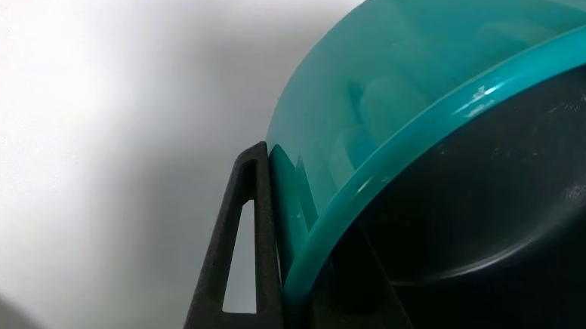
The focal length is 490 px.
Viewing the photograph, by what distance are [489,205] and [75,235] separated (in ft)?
0.593

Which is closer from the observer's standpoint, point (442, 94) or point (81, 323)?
point (442, 94)

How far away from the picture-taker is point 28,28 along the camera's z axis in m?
0.240

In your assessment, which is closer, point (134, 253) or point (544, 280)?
point (544, 280)

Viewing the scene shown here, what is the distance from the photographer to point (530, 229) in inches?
5.22

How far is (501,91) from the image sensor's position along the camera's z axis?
0.191ft

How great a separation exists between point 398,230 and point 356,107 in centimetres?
6.7

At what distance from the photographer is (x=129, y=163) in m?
0.246

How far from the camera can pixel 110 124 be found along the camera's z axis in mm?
247

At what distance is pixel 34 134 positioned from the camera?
0.746 ft

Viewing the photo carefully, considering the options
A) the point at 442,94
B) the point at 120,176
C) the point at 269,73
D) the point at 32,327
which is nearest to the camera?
the point at 442,94

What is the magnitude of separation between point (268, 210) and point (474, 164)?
0.065 m

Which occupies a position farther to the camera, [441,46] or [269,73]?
[269,73]

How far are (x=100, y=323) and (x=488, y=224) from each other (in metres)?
0.173

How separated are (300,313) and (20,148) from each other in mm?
204

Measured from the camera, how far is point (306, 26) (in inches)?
12.60

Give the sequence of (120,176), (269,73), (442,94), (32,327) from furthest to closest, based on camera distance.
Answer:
1. (269,73)
2. (120,176)
3. (32,327)
4. (442,94)

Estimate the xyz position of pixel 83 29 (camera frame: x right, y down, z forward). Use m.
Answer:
(-0.112, -0.072, 0.254)

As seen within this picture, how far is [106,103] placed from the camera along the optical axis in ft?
0.816

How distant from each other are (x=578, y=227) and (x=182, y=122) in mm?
193

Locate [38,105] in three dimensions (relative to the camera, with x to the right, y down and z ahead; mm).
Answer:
(-126, -30, 232)

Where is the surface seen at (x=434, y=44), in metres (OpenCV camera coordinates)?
(0.019, -0.016, 0.070)

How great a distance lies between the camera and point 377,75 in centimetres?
7.2
